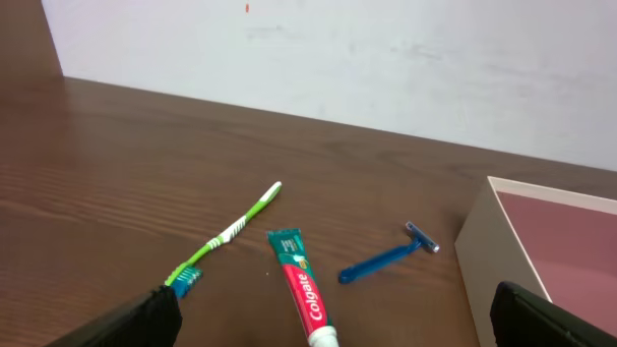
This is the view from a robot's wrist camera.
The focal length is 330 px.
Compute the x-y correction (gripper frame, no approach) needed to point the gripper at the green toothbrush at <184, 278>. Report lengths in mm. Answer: left by 120 millimeters, down by 119 millimeters
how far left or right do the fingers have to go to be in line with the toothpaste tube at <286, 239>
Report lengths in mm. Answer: left by 41 millimeters
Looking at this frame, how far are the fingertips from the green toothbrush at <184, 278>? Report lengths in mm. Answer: 220 millimeters
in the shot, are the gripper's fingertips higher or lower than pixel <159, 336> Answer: higher
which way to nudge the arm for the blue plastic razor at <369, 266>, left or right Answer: right
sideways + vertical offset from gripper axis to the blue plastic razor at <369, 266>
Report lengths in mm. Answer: right by 40 millimeters, down by 139 millimeters
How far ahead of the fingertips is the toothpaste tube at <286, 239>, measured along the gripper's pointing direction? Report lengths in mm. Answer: 196 millimeters
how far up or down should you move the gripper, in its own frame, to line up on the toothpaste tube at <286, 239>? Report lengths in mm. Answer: down by 119 millimeters
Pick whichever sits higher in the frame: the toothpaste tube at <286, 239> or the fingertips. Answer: the toothpaste tube at <286, 239>
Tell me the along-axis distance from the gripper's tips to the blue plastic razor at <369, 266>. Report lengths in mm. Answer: 180 millimeters
